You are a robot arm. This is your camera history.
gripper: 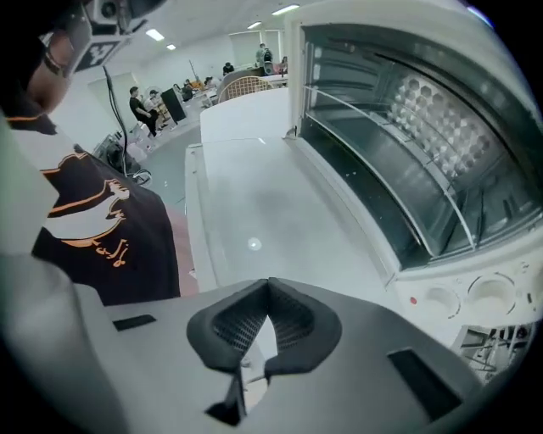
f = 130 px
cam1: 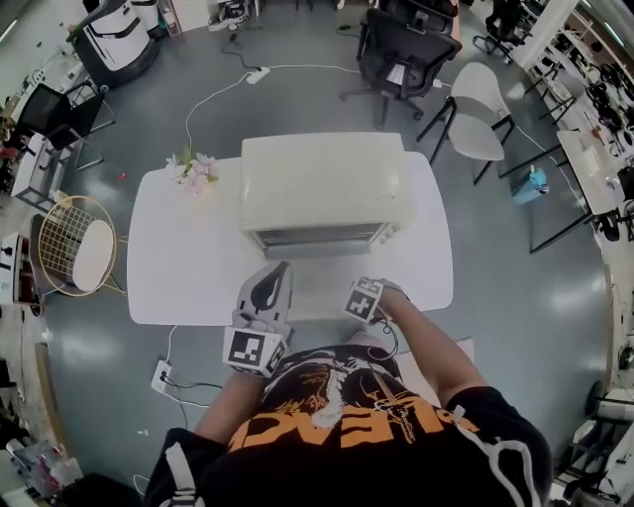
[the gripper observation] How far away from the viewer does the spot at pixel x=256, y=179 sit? Approximately 24.7 cm.
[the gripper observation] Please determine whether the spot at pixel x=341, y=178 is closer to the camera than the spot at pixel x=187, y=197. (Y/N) N.
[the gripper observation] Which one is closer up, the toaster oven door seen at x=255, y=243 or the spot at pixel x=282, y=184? The toaster oven door seen at x=255, y=243.
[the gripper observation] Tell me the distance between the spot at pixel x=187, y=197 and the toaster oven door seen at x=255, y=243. Approximately 15.0 cm.
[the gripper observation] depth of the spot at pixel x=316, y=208 Approximately 21.6 cm.
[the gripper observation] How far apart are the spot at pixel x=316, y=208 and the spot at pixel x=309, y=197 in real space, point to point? Approximately 2.5 cm.
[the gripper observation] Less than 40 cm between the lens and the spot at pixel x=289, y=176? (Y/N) Y.
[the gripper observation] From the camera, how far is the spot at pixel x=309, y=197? Approximately 22.7 cm.
